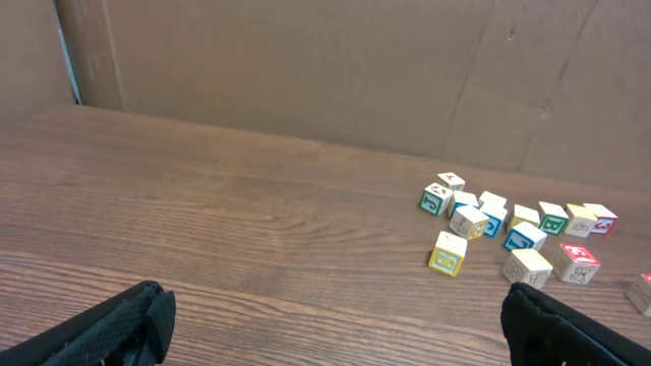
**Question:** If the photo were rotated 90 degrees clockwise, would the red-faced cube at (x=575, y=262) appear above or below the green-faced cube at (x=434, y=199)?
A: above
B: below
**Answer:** B: below

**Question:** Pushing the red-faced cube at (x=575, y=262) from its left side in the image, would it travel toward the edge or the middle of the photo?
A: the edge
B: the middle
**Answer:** A: the edge

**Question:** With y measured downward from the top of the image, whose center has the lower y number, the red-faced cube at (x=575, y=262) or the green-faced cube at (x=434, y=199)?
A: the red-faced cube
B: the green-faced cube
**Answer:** B: the green-faced cube

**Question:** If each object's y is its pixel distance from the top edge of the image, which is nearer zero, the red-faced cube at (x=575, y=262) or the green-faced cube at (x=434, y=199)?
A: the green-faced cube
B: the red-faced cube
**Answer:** A: the green-faced cube

